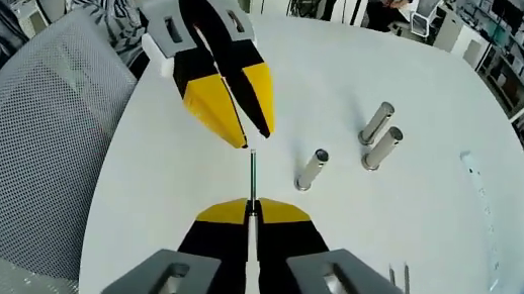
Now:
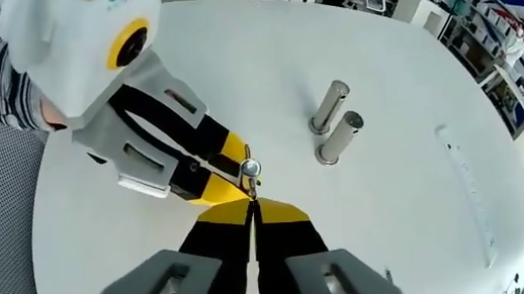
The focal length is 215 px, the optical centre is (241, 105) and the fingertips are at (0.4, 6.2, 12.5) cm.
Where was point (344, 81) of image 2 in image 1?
[391, 103]
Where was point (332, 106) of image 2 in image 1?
[379, 123]
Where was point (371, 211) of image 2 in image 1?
[399, 214]
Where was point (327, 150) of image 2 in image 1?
[371, 158]
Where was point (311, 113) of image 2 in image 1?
[360, 128]
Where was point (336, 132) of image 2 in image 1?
[380, 143]
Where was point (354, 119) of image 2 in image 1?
[396, 133]
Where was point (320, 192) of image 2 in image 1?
[362, 192]
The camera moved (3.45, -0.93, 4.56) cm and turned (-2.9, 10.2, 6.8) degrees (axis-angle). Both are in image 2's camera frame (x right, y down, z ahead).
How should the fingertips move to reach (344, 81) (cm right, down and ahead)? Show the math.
Same point in image 1: (391, 103)
Lens distortion: too large to triangulate
Depth ≈ 29.8 cm
Right of the camera ≈ 15.7 cm
Down from the camera ≈ -3.6 cm
From the fingertips = (right, down, depth) − fingertips = (15.7, -3.6, 29.8) − (0.4, 6.2, 12.5) = (15.3, -9.8, 17.3) cm
Would closing now pinch that exact spot? no
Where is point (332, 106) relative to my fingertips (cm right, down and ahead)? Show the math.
Same point in image 1: (379, 123)
Lens distortion: too large to triangulate
Depth ≈ 19.7 cm
Right of the camera ≈ 8.9 cm
Down from the camera ≈ 0.1 cm
From the fingertips = (right, down, depth) − fingertips = (8.9, 0.1, 19.7) − (0.4, 6.2, 12.5) = (8.5, -6.1, 7.2) cm
Would closing now pinch that exact spot? no
